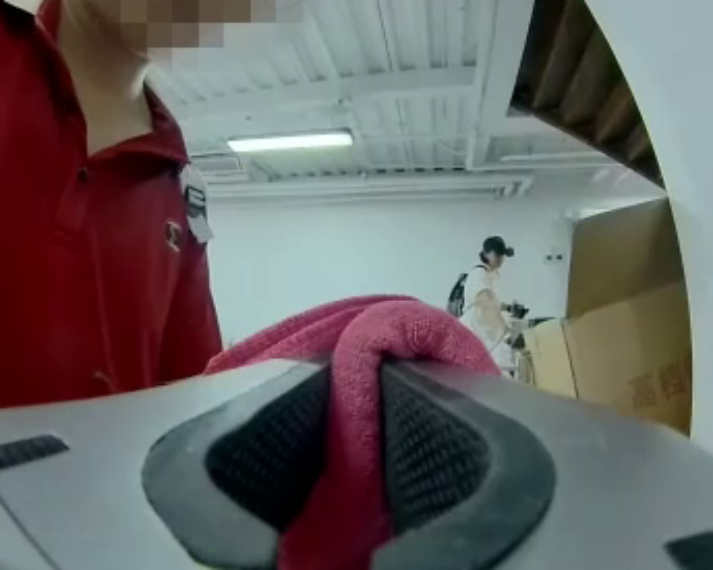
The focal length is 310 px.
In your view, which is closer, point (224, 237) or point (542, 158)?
point (542, 158)

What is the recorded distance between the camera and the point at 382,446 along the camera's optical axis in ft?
0.37

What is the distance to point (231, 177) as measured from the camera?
367.7cm

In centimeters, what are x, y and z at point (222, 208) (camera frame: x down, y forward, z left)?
(-99.4, 403.8, 186.2)

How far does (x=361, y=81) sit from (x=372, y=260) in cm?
195.6

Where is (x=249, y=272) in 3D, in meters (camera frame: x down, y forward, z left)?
(-0.121, 3.828, 1.325)

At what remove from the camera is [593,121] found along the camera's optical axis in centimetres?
180.9

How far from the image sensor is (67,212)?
6.11 inches

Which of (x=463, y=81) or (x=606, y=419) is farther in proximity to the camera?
(x=463, y=81)

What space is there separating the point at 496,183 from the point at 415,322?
11.504 ft

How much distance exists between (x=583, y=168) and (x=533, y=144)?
39.10 inches

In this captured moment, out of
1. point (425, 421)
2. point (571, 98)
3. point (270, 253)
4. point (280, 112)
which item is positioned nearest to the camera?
point (425, 421)

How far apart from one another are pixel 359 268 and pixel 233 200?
2.02 m

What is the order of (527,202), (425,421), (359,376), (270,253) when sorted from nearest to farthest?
(425,421)
(359,376)
(527,202)
(270,253)

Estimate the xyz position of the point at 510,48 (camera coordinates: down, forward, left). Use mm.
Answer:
(-1368, 1406, -961)

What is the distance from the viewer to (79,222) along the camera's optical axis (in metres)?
0.16

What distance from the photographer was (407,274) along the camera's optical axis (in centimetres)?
346.0

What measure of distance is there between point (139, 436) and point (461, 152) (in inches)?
140.77

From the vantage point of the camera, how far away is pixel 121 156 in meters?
0.18

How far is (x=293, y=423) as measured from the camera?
9.5 centimetres

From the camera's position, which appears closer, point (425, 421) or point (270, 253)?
point (425, 421)

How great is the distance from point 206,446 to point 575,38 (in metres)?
2.31

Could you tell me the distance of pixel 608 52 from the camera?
1217 mm
